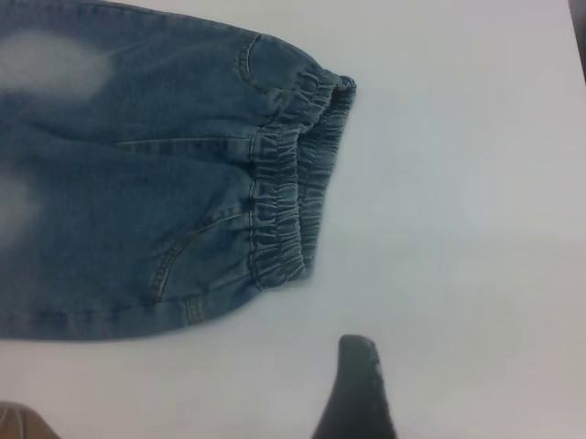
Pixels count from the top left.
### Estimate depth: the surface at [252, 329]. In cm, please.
46.0 cm

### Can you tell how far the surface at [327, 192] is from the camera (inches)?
20.6 in

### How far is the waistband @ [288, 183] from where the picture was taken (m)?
0.518 m

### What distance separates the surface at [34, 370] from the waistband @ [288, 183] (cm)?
26.6 cm

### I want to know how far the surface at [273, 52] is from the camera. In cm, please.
58.2 cm

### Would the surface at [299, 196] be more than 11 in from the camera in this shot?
yep

